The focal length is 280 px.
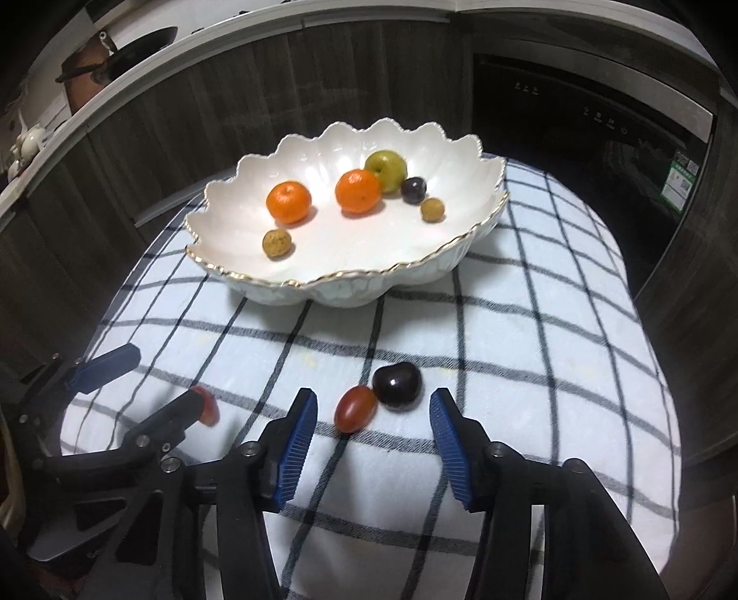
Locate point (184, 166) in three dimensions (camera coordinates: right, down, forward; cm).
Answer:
(-47.0, -37.7, 51.9)

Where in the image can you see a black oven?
(600, 120)

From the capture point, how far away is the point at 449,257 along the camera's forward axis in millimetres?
149

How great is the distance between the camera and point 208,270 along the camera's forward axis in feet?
0.55

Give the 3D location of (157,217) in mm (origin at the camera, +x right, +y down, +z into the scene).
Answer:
(-594, -276, 578)

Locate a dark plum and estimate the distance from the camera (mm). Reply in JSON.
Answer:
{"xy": [397, 386], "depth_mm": 146}

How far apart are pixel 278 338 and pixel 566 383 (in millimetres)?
199

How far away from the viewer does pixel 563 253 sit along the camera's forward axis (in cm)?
21.5

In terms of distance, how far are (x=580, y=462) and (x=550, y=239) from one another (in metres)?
0.23

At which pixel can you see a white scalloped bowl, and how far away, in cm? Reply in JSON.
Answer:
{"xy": [342, 277], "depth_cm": 13.2}

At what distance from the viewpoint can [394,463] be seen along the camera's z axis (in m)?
0.14

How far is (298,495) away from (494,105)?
0.78 m

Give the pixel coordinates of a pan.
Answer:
[134,51]

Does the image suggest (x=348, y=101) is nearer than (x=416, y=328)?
No

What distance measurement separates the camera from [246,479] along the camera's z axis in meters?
0.06

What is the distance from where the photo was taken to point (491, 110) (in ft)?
1.68

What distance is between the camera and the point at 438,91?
1.814 feet

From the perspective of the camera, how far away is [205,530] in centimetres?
11.3

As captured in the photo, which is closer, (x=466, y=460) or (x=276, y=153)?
(x=466, y=460)

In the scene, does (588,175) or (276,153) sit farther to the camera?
(588,175)

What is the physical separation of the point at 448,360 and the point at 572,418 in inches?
3.53
